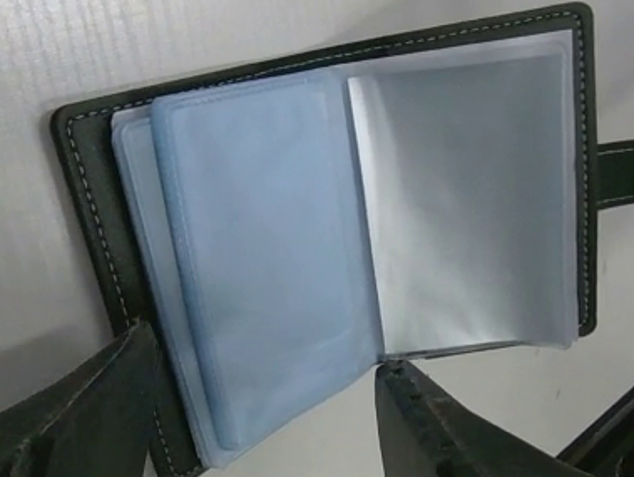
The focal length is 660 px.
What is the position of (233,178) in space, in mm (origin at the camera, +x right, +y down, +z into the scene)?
(-21, -15, 164)

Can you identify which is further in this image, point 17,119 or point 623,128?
point 623,128

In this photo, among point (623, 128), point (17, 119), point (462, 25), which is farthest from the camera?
point (623, 128)

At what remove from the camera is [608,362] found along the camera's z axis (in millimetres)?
348

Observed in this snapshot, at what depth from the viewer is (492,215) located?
7.76 inches

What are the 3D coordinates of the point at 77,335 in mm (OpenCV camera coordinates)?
(-59, 24, 157)

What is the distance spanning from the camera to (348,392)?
222 millimetres

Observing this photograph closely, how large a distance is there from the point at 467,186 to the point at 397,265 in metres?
0.031

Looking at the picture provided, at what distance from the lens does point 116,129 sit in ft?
0.487

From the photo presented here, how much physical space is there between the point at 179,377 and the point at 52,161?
2.40 inches

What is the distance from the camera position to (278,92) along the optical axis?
0.170m

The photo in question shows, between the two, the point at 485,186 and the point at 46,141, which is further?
the point at 485,186

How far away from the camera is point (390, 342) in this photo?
209 millimetres

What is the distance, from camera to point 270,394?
0.180m

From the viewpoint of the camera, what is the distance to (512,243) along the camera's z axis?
0.198 m

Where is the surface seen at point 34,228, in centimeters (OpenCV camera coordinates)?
(-6.4, -0.2, 14.7)

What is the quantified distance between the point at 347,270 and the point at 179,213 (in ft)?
0.192

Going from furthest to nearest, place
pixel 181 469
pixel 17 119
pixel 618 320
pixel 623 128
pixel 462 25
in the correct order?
pixel 618 320, pixel 623 128, pixel 462 25, pixel 181 469, pixel 17 119

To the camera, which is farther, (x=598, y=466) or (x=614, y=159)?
(x=598, y=466)

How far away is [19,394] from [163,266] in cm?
4.5

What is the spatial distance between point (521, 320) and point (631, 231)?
172 millimetres

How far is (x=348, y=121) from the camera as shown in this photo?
0.187 meters

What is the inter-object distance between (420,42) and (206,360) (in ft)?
0.351
